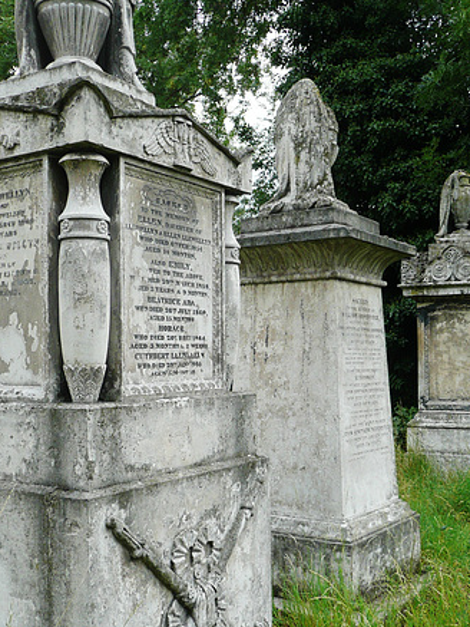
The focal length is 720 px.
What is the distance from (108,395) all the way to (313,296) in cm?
239

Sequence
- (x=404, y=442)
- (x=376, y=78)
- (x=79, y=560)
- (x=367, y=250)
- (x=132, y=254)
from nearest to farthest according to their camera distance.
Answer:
1. (x=79, y=560)
2. (x=132, y=254)
3. (x=367, y=250)
4. (x=404, y=442)
5. (x=376, y=78)

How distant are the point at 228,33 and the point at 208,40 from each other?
1.82 feet

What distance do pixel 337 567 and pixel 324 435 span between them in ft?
2.63

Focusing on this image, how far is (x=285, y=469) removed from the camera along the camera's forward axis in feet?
15.3

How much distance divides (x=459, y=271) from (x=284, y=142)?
440 centimetres

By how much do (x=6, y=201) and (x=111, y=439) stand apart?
0.97m

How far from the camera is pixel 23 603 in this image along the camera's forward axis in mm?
2331

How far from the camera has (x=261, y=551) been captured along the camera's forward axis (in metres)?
3.12

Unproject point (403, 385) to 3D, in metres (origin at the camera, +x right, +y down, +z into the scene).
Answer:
(2.64, 1.13, 11.29)

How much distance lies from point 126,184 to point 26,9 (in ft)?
3.17

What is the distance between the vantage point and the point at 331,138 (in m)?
5.18

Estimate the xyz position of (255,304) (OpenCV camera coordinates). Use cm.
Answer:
(14, -6, 494)

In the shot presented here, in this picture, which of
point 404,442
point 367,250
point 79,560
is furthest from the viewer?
point 404,442

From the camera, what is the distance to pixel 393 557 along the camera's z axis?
4705 mm

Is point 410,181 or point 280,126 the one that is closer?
point 280,126

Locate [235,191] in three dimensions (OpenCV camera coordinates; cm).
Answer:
(0, -55, 329)

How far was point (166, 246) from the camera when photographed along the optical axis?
282 cm

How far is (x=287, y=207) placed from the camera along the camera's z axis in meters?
4.90

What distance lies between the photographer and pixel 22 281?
101 inches

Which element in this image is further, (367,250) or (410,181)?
(410,181)

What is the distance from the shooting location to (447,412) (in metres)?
8.77

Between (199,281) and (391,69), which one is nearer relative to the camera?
(199,281)
